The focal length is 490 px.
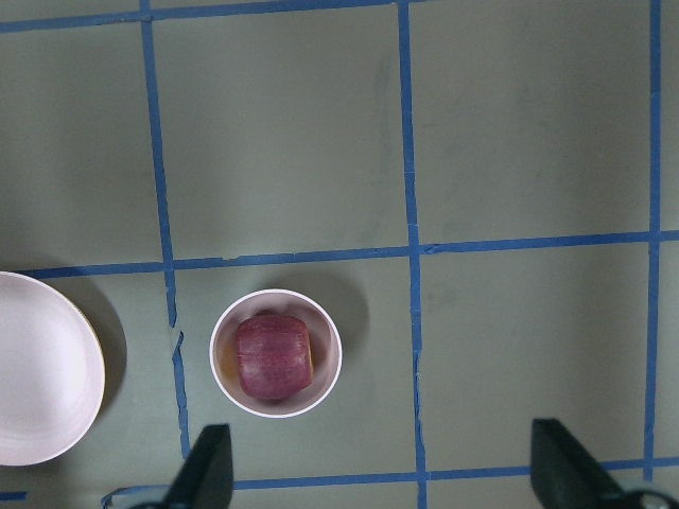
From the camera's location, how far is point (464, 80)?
1.518 feet

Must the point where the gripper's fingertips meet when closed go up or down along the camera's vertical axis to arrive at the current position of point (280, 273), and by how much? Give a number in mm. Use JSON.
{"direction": "up", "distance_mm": 41}

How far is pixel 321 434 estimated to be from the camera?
0.51 m

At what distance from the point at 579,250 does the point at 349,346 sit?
245 mm

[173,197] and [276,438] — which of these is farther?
[276,438]

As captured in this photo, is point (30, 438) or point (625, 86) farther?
point (30, 438)

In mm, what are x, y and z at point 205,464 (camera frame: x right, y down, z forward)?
(-33, 51, 121)

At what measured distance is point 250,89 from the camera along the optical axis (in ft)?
1.53

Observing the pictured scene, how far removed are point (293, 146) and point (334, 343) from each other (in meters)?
0.19

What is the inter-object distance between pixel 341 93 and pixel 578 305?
0.31m

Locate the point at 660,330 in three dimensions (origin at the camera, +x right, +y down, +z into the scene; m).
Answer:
(0.320, 0.074, 0.492)

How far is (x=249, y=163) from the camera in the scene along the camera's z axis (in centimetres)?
47.4

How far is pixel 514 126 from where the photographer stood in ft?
1.53

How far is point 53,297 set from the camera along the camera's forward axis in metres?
0.47

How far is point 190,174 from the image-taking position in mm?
476

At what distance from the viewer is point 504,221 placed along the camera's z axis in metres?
0.48

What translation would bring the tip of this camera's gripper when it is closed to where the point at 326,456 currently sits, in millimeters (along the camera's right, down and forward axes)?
(-27, 151, 353)

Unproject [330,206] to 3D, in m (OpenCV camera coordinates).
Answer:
(-0.010, -0.049, 0.479)

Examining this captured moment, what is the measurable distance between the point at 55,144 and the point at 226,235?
185 mm

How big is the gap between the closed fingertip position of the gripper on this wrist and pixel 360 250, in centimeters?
33.0

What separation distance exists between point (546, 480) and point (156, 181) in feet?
1.43

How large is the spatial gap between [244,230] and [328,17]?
215 millimetres

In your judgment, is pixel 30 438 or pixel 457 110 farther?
pixel 30 438

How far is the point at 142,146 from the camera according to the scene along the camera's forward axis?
1.552 feet

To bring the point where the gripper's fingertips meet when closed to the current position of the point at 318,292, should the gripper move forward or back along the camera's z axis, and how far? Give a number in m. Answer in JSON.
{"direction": "forward", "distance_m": 0.331}
